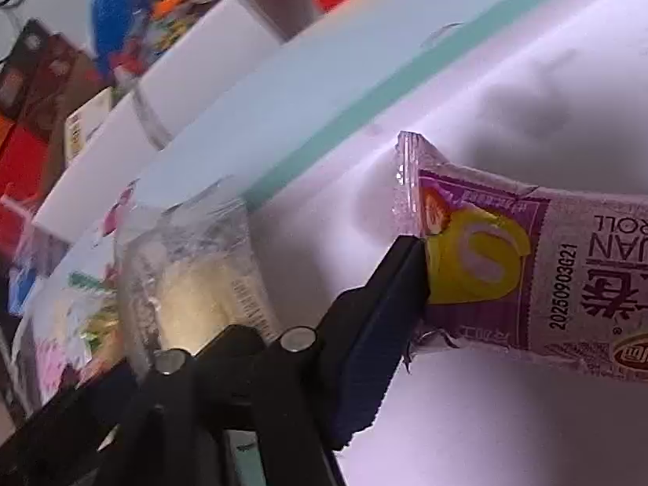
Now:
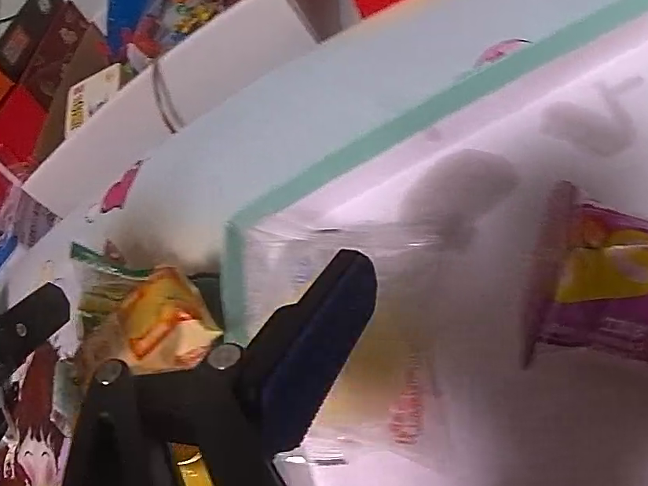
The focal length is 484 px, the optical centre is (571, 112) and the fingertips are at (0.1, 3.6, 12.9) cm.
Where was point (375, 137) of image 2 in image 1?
[322, 138]
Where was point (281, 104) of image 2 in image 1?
[248, 111]
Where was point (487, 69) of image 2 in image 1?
[421, 56]
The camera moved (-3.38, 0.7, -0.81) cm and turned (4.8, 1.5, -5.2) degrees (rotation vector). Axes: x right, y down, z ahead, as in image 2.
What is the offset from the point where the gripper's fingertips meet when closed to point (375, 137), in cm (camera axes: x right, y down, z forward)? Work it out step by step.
In image 1: (322, 138)
Lens distortion: too large to triangulate
Estimated depth ≈ 20.6 cm
Right of the camera ≈ -8.9 cm
Down from the camera ≈ 1.1 cm
From the fingertips = (right, down, depth) − fingertips = (-8.9, 1.1, 20.6) − (0.1, 3.6, 12.9) = (-9.0, -2.5, 7.7) cm
Between the fingers? no
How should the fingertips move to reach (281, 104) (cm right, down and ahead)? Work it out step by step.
In image 1: (248, 111)
Lens distortion: too large to triangulate
Estimated depth ≈ 27.6 cm
Right of the camera ≈ -19.0 cm
Down from the camera ≈ -0.6 cm
From the fingertips = (right, down, depth) − fingertips = (-19.0, -0.6, 27.6) − (0.1, 3.6, 12.9) = (-19.1, -4.2, 14.7) cm
Between the fingers? no
